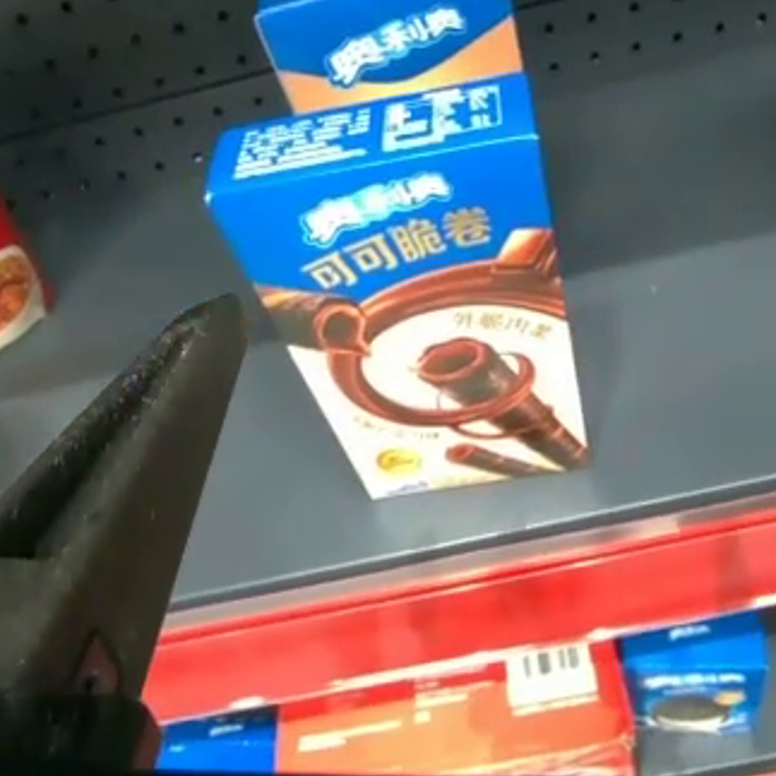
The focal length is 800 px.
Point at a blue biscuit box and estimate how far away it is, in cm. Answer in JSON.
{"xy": [378, 198], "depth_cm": 20.3}
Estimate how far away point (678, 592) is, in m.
0.30
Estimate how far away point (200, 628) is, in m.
0.29
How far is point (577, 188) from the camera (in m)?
0.42
